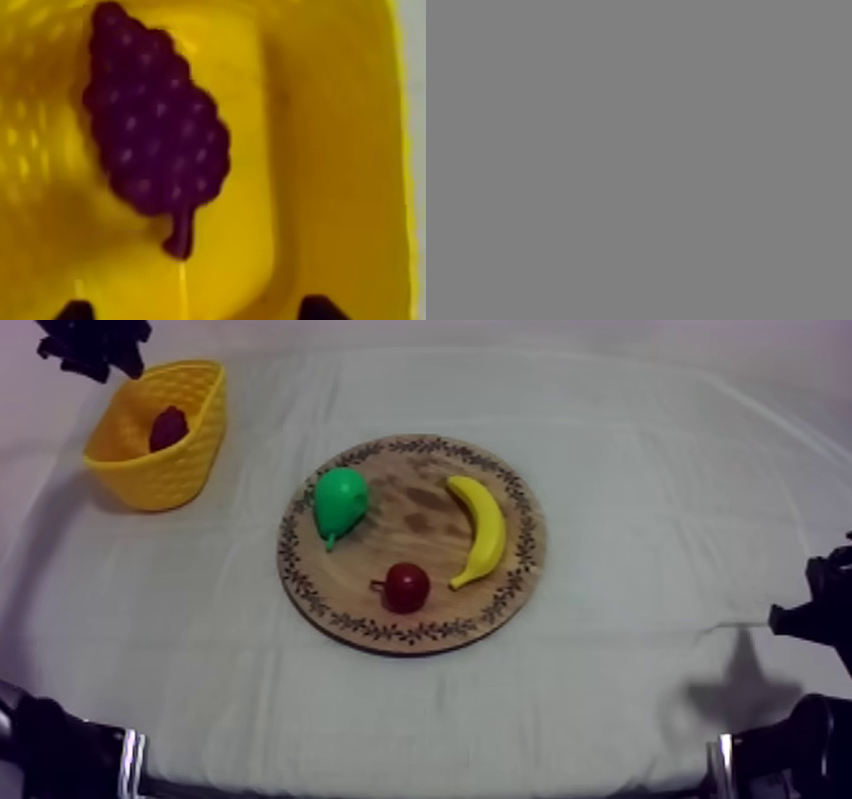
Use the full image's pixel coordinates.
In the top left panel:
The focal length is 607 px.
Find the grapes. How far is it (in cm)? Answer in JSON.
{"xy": [156, 130], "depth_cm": 29.2}
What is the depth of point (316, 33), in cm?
29.9
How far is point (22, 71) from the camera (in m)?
0.31
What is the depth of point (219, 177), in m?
0.30
